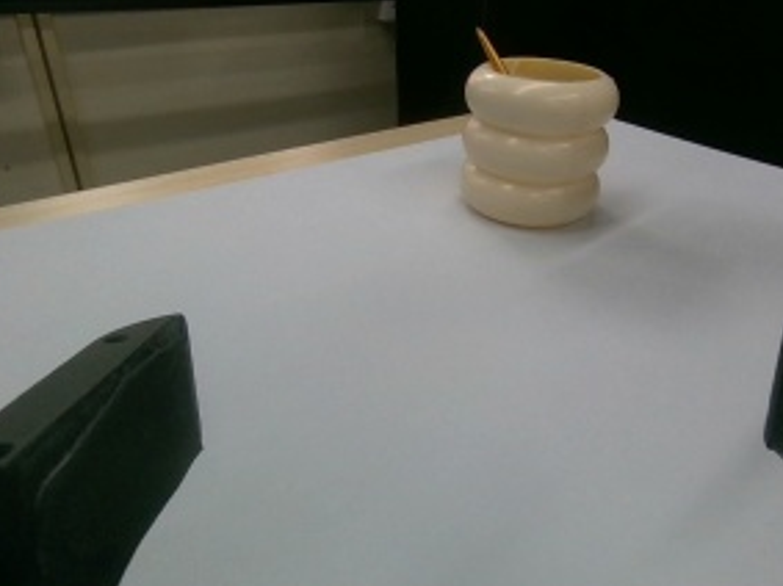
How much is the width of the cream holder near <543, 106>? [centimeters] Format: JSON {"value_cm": 9.8}
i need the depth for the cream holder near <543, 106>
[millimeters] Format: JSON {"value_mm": 373}
